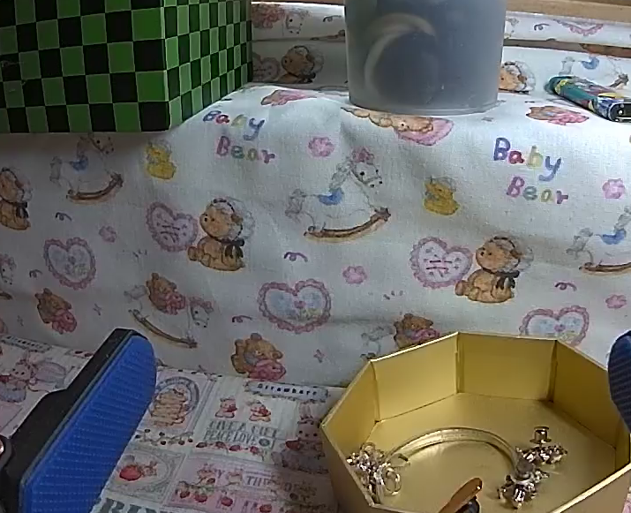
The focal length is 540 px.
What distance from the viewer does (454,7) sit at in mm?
215

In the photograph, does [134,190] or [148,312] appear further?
[148,312]

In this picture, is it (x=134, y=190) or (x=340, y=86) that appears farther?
(x=340, y=86)

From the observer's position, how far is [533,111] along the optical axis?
0.777ft

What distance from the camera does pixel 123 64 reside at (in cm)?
21.1

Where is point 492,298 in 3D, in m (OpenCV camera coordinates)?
(0.085, 0.022, 0.254)

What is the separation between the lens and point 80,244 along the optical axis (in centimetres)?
28.2

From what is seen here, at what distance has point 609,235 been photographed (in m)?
0.22

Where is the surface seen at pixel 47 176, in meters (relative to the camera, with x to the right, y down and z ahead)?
(-0.147, -0.038, 0.267)

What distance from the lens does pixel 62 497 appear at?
74 mm

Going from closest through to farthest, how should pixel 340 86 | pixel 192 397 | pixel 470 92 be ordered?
pixel 470 92
pixel 192 397
pixel 340 86

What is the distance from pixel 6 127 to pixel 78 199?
0.181 feet

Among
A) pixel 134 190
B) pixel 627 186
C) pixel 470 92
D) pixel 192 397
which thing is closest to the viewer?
pixel 627 186

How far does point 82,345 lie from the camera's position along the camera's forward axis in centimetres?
31.2

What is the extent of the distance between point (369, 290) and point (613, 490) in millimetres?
146

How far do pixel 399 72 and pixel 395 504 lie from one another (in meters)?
0.19

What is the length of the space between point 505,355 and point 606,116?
0.418 ft

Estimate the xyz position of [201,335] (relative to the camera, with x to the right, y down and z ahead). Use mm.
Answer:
(-63, 44, 292)

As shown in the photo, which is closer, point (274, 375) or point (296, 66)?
point (274, 375)

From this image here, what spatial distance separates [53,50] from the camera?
21.3cm

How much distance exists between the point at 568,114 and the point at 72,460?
241mm

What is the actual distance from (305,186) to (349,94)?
5.8 centimetres

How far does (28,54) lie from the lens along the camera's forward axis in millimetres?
216
